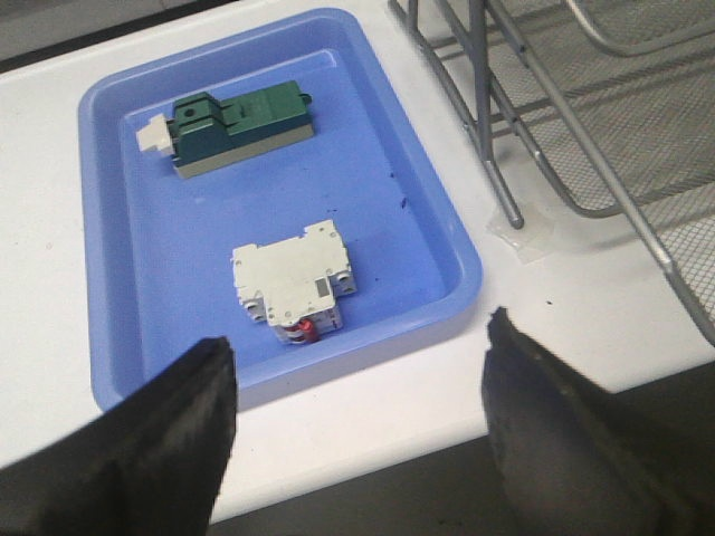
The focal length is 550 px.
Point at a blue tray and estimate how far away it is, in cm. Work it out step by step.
Position in the image: (162, 231)
Edge pixels: (87, 261), (424, 152)
Apparent span = √((424 - 87)² + (261 - 152)²) = 354 px
Physical span ≈ 26.0 cm
Distance from the camera = focal length · physical span / apparent span = 550 · 26.0 / 354 = 40.4 cm
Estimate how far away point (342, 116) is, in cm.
47.6
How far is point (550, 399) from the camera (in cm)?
8.7
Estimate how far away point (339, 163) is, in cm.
45.0
